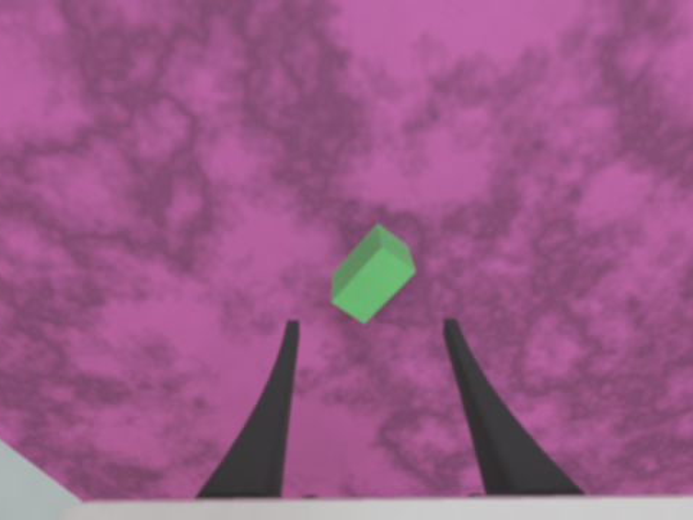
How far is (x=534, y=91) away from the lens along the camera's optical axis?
19.0 centimetres

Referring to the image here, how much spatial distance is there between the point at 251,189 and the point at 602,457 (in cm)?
28.3

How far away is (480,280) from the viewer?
0.233m

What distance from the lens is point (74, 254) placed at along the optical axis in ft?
0.734

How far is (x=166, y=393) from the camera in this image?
0.267 meters

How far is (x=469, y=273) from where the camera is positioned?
0.759 ft

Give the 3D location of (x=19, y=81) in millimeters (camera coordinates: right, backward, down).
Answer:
(-135, -186, -74)

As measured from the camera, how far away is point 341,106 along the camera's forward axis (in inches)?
7.57

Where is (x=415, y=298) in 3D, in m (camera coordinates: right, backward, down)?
(0.037, -0.238, 0.020)

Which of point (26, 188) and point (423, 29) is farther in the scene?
point (26, 188)

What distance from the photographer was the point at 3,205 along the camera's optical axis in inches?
8.32

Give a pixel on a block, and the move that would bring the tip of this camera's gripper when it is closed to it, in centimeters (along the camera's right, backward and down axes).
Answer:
[371, 273], offset (0.2, -3.3, -1.9)

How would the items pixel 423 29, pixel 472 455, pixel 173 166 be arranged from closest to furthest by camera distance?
pixel 423 29, pixel 173 166, pixel 472 455

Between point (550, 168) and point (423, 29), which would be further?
point (550, 168)

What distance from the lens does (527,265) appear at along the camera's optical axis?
0.752 ft

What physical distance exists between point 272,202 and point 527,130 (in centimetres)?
12.0

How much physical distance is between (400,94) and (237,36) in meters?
0.070

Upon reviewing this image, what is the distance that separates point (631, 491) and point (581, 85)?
0.285 meters
